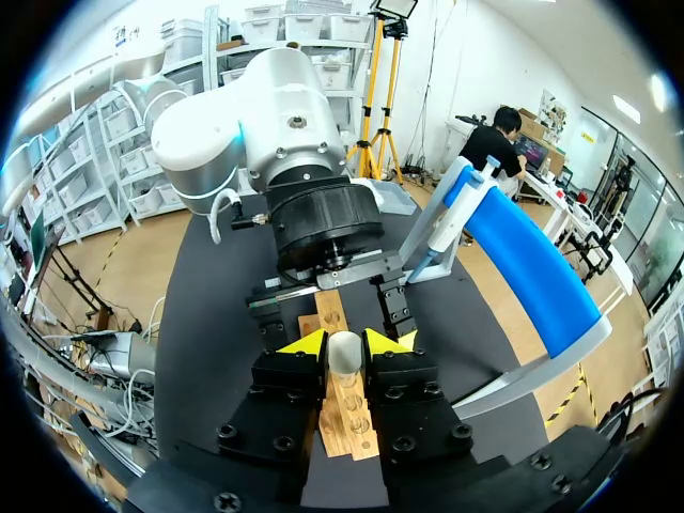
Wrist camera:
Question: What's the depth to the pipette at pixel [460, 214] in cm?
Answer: about 25.0 cm

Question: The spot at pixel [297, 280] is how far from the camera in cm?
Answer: about 17.8 cm

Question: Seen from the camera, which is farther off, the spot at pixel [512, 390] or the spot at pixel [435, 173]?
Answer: the spot at pixel [435, 173]

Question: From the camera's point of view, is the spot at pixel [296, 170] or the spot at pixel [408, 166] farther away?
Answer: the spot at pixel [408, 166]

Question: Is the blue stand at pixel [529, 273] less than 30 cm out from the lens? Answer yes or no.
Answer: yes

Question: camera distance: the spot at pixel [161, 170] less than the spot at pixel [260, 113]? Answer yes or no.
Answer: no

